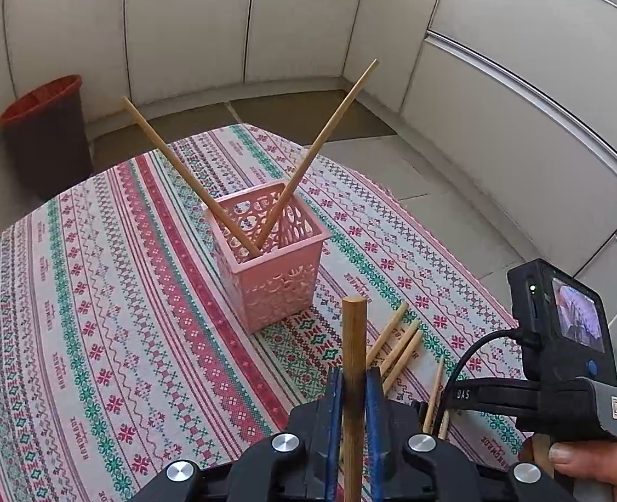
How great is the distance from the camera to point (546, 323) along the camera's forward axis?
0.144 meters

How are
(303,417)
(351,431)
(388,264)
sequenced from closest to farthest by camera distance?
1. (303,417)
2. (351,431)
3. (388,264)

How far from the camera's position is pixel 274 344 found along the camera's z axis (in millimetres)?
291

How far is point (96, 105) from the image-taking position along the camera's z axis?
88.0 centimetres

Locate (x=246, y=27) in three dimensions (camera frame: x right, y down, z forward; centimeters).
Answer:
(-22.9, -74.5, 93.6)

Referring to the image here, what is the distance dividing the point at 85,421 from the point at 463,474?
0.300m

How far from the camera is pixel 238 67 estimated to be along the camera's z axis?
1.049 meters

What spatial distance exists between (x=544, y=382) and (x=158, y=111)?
49.30 inches

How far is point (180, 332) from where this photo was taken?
29.0 cm

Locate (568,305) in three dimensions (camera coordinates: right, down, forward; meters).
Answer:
(0.154, 0.028, 0.156)

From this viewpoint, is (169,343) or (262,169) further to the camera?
(262,169)

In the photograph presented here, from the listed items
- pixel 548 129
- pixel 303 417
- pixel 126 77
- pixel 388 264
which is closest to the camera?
pixel 303 417

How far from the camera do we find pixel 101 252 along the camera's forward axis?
33.9 centimetres

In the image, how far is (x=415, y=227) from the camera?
16.11 inches

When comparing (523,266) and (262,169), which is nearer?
(523,266)

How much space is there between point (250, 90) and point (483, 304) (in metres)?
1.128

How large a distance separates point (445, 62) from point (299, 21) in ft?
1.764

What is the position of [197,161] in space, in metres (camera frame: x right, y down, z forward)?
(-0.157, -0.128, 0.447)

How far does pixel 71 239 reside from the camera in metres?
0.348

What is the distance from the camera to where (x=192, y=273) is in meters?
0.334

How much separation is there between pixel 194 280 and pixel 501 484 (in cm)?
31.8

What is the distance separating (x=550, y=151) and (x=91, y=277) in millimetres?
849
